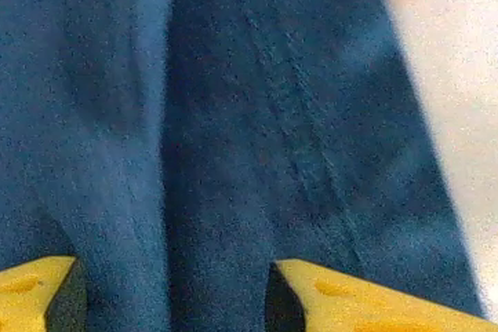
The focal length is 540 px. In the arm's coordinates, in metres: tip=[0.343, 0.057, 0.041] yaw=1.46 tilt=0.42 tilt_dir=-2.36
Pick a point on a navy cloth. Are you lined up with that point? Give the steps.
Navy cloth: pixel (58, 8)
Spot straight below the gripper: (209, 230)
Gap right in the picture ≈ -0.030 m
Gap up in the picture ≈ 0.046 m
Picture right, in the arm's axes = (cos(yaw), sin(yaw)) = (cos(1.46), sin(1.46)) = (0.111, 0.994)
Picture up, in the arm's axes = (-sin(yaw), cos(yaw)) = (-0.994, 0.111)
Move = gap right * picture right + gap up * picture up = -0.030 * (0.111, 0.994) + 0.046 * (-0.994, 0.111) = (-0.049, -0.025) m
Target = tip + move = (0.343, 0.057) + (-0.049, -0.025) = (0.294, 0.032) m
Length of the move = sqrt((-0.049)^2 + (-0.025)^2) = 0.055 m
Lined up (within 0.02 m)? 0.055 >= 0.02, so no
